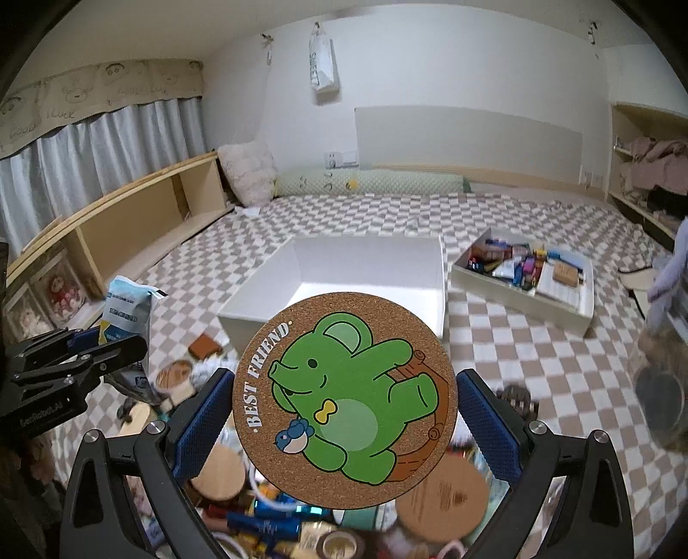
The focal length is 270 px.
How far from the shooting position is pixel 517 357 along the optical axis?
1.161ft

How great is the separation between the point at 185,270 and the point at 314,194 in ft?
2.298

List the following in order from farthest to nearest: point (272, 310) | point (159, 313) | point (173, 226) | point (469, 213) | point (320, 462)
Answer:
point (173, 226) → point (469, 213) → point (159, 313) → point (272, 310) → point (320, 462)

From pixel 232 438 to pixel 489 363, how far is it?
0.371 m

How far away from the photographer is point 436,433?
93 millimetres

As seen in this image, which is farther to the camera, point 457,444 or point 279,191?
point 279,191

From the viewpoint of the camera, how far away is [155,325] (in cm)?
50.2

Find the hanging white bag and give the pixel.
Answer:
[323,65]

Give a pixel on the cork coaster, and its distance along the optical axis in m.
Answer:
[344,400], 0.100 m

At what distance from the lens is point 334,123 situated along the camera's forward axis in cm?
106.9

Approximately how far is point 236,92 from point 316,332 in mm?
1540

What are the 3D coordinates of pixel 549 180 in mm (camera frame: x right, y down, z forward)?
(1014, -575, 944)

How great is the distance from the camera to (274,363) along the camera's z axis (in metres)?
0.107

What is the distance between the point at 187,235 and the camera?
2.866 feet

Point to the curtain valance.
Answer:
[99,95]

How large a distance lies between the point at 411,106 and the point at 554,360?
113.7cm

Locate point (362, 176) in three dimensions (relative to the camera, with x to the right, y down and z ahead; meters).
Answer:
(0.071, -0.536, 1.112)

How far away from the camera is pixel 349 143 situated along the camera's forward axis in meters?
1.119

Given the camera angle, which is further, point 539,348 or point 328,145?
point 328,145

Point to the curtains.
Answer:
(90,146)

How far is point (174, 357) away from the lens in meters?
0.428
